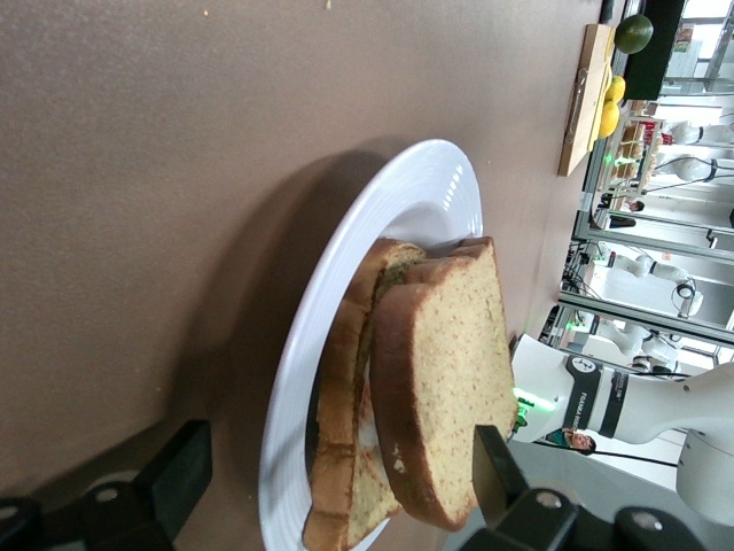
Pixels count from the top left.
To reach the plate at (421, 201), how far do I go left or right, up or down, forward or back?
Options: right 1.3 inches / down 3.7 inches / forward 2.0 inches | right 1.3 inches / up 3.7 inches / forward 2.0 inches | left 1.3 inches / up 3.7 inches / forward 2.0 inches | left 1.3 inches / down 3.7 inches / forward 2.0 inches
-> right 1.3 inches / up 3.7 inches / forward 2.0 inches
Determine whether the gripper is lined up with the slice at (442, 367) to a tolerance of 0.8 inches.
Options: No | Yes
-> No
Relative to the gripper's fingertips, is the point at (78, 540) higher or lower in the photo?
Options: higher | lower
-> lower
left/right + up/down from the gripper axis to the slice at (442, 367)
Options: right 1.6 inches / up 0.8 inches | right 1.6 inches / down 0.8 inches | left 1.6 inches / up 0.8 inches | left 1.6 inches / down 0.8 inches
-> right 1.6 inches / up 0.8 inches
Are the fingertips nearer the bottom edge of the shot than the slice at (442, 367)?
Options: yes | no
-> yes
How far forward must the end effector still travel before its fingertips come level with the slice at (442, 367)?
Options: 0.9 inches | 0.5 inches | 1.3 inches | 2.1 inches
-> 1.3 inches
